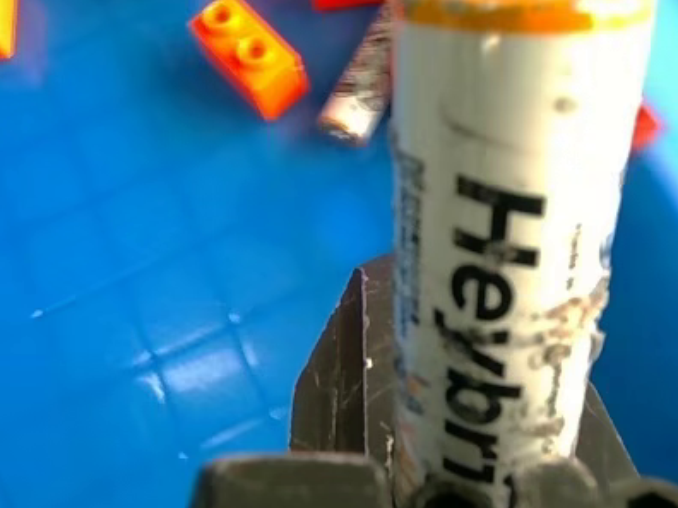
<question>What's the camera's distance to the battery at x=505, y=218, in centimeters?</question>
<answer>The battery at x=505, y=218 sits about 5.9 centimeters away.</answer>
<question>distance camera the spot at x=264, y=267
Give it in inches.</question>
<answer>I'd say 7.2 inches.</answer>
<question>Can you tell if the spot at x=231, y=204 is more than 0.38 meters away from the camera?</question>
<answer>no</answer>
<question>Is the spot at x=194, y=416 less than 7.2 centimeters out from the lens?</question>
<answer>no</answer>
